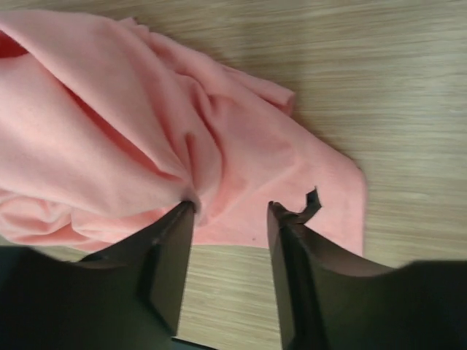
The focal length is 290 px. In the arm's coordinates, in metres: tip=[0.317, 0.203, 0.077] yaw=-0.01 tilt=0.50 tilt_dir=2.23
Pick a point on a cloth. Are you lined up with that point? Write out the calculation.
Cloth: at (124, 124)
Spot straight below the gripper: (254, 168)
Error right in the picture ≈ -0.045 m
Error up in the picture ≈ 0.045 m
Picture right, in the arm's axes = (cos(yaw), sin(yaw)) = (cos(-0.01), sin(-0.01)) = (1.000, -0.010)
Picture up, in the arm's axes = (-sin(yaw), cos(yaw)) = (0.010, 1.000)
Move = error right × picture right + error up × picture up = -0.045 × (1.000, -0.010) + 0.045 × (0.010, 1.000) = (-0.045, 0.045) m
Target = tip + move = (0.317, 0.203) + (-0.045, 0.045) = (0.272, 0.248) m
Length of the move = √((-0.045)² + 0.045²) = 0.064 m
Lined up (within 0.02 m)? 0.064 ≥ 0.02, so no
